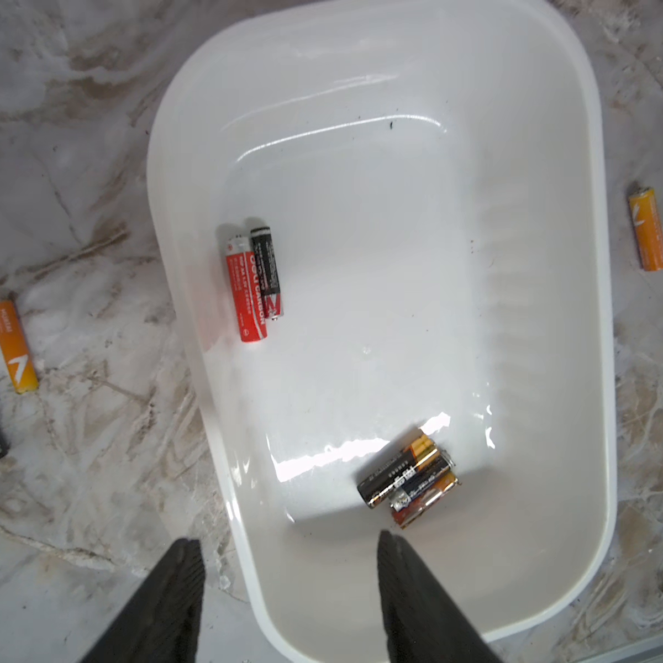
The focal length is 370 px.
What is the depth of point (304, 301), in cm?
19.8
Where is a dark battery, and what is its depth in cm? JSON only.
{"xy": [417, 454], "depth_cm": 21.1}
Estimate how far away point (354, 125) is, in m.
0.185
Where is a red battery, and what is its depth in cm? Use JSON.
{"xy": [241, 256], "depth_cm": 18.3}
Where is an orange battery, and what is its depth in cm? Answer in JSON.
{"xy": [1, 311], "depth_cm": 17.8}
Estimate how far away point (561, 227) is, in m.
0.151
